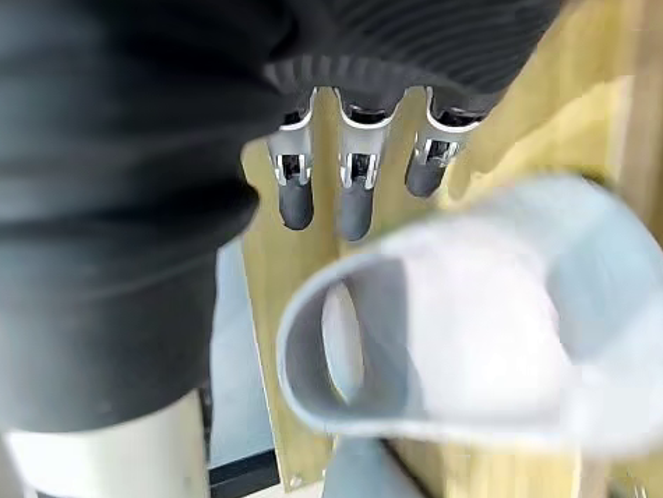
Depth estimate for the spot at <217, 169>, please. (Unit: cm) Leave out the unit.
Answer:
5.5
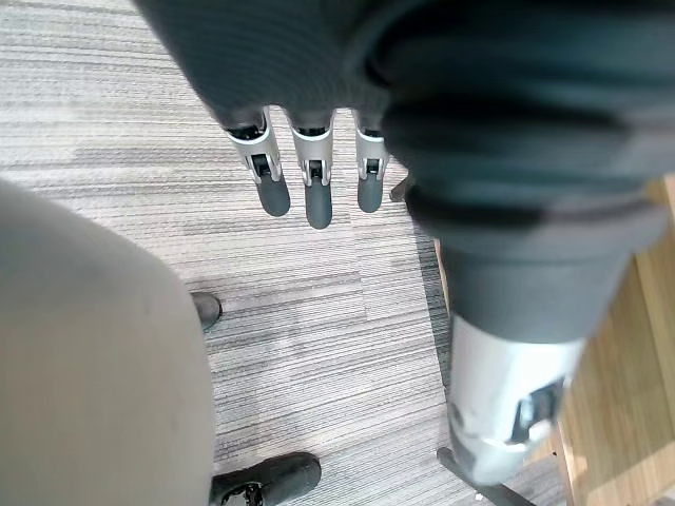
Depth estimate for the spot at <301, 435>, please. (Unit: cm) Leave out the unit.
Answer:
56.2
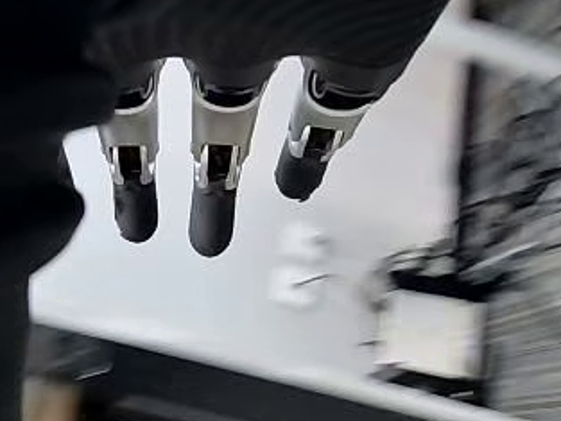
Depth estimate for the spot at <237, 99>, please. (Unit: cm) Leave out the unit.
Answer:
13.3
